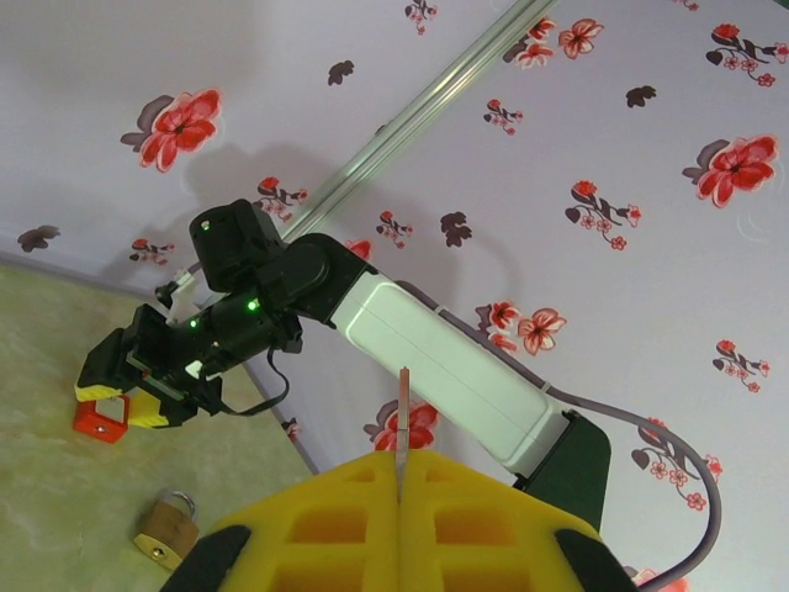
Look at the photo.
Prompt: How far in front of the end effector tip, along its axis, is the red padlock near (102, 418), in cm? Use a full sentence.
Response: Looking down the gripper's axis, the fingertips are behind the red padlock near (102, 418) by 24.1 cm.

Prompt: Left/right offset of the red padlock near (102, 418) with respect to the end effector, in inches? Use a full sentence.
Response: Relative to the jaws, the side-to-side position of the red padlock near (102, 418) is 10.3 in to the left.

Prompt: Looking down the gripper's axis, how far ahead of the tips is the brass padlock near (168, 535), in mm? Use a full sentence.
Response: To be level with the brass padlock near (168, 535), the gripper must still advance 173 mm.

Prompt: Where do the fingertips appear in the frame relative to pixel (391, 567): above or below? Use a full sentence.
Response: The fingertips appear above pixel (391, 567) in the frame.

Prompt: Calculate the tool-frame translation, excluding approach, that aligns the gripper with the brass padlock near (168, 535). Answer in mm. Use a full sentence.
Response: In the gripper's own frame, pointing the fingers straight at the brass padlock near (168, 535) calls for a shift of 189 mm to the left and 289 mm down.

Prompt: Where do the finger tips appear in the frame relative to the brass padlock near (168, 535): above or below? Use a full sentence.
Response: The finger tips appear above the brass padlock near (168, 535) in the frame.

